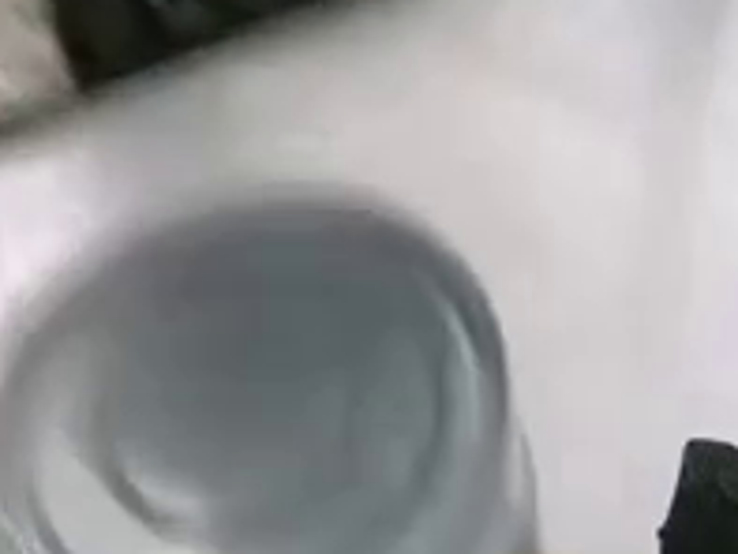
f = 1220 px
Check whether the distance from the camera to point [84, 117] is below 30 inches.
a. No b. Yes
b
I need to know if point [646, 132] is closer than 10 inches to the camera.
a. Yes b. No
b
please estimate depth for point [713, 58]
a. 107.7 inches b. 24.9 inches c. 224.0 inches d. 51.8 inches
b
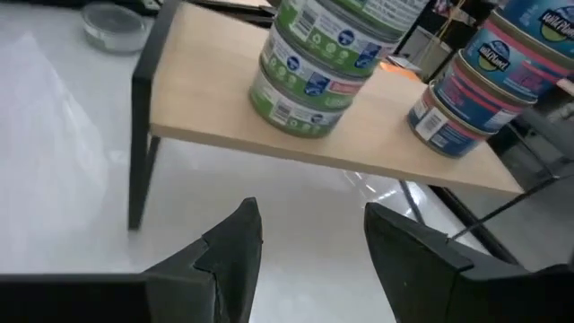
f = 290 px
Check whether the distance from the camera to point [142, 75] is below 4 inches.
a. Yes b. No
b
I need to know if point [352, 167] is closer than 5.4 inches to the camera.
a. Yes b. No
b
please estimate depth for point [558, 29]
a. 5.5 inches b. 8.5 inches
b
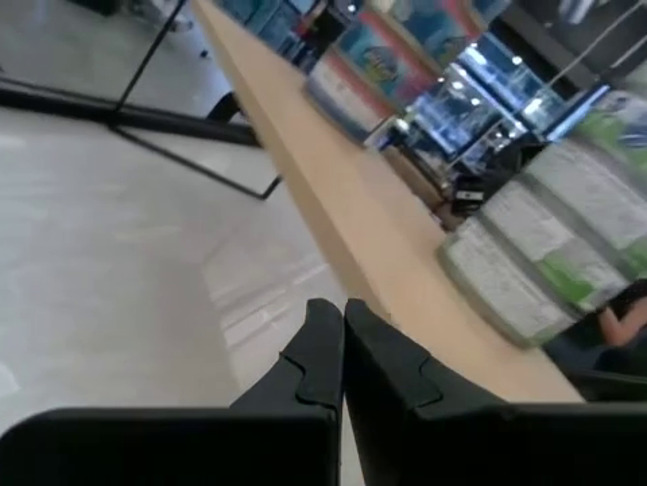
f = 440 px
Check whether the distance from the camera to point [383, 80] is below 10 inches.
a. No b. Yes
a
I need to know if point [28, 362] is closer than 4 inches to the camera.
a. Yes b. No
b
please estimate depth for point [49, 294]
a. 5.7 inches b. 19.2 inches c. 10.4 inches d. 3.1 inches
c
